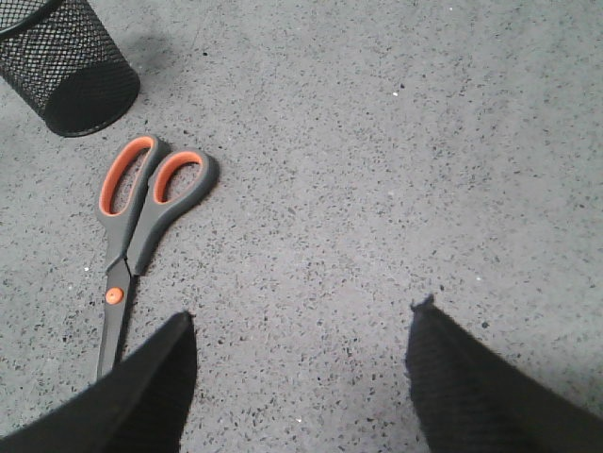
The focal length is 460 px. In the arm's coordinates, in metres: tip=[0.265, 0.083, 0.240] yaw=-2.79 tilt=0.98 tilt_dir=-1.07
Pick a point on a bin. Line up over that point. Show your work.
Bin: at (66, 66)
Going straight down, the gripper lands at: (369, 430)
Error right in the image: about -0.182 m
Error up in the image: about 0.241 m
Image right, in the arm's axes = (cos(yaw), sin(yaw)) = (cos(-2.79), sin(-2.79)) = (-0.939, -0.344)
Image up, in the arm's axes = (-sin(yaw), cos(yaw)) = (0.344, -0.939)
Move = error right * image right + error up * image up = -0.182 * (-0.939, -0.344) + 0.241 * (0.344, -0.939) = (0.254, -0.164) m
Target = tip + move = (0.265, 0.083) + (0.254, -0.164) = (0.519, -0.081) m
Length of the move = sqrt(0.254^2 + (-0.164)^2) = 0.302 m
Lined up to begin with (within 0.02 m)? 0.302 >= 0.02, so no
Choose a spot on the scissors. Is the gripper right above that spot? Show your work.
Scissors: at (133, 237)
Going straight down, the gripper lands at: (369, 430)
Error right in the image: about -0.133 m
Error up in the image: about 0.118 m
Image right, in the arm's axes = (cos(yaw), sin(yaw)) = (cos(-2.79), sin(-2.79)) = (-0.939, -0.344)
Image up, in the arm's axes = (-sin(yaw), cos(yaw)) = (0.344, -0.939)
Move = error right * image right + error up * image up = -0.133 * (-0.939, -0.344) + 0.118 * (0.344, -0.939) = (0.165, -0.065) m
Target = tip + move = (0.265, 0.083) + (0.165, -0.065) = (0.430, 0.018) m
Length of the move = sqrt(0.165^2 + (-0.065)^2) = 0.177 m
Lined up (within 0.02 m)? 0.177 >= 0.02, so no
